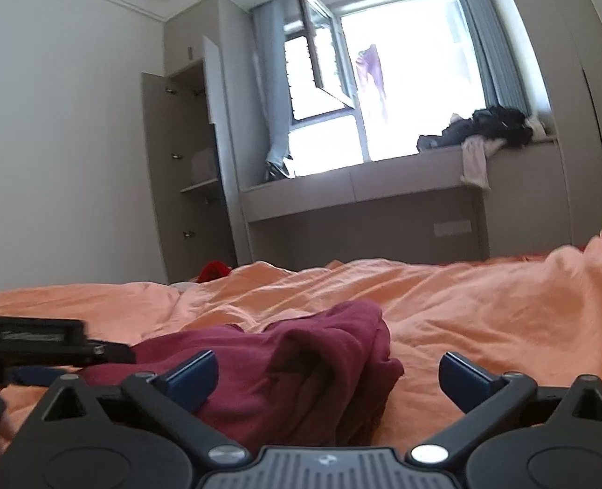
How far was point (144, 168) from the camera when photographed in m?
2.064

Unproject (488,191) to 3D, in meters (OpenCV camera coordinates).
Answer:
(0.921, -0.278, 1.522)

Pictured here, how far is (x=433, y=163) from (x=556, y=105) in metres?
0.771

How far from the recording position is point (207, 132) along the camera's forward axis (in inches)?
101.81

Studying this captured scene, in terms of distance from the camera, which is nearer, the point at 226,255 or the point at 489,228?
the point at 489,228

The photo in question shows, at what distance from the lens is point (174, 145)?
2298 millimetres

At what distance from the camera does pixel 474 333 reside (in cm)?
27.3

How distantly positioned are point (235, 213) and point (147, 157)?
2.474 ft

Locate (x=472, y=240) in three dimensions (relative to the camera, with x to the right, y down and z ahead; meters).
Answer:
(1.117, -0.037, 2.073)

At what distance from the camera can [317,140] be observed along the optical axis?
2585 mm

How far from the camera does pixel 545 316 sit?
0.864 ft

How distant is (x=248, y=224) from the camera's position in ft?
6.921

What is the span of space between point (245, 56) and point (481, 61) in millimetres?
1662

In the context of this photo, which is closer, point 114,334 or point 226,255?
point 114,334

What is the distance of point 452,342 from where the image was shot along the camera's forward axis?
0.880 ft

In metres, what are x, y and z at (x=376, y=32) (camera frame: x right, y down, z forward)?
(0.572, -1.744, 2.394)

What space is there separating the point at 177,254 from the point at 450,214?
1838mm

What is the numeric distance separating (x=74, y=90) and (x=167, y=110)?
2.552 feet

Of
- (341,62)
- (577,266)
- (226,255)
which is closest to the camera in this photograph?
(577,266)

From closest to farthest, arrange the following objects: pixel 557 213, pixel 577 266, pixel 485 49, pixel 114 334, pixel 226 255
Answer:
1. pixel 577 266
2. pixel 114 334
3. pixel 557 213
4. pixel 485 49
5. pixel 226 255

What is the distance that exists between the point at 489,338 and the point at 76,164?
80.38 inches

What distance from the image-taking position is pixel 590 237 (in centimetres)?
132.0
